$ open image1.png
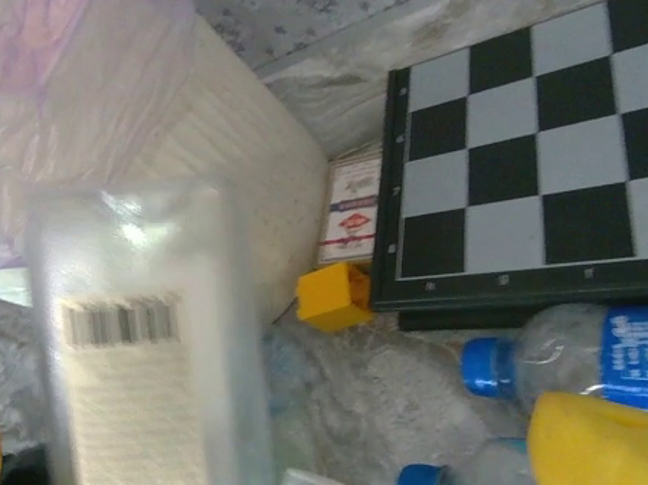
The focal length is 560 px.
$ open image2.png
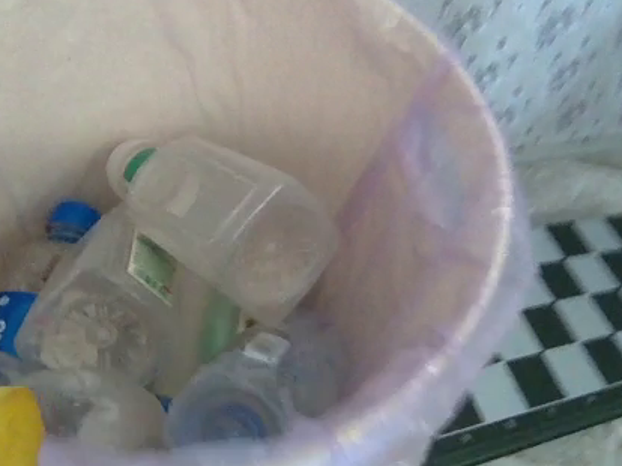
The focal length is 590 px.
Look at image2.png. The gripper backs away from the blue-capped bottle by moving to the right.
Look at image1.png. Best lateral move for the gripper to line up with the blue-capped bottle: right.
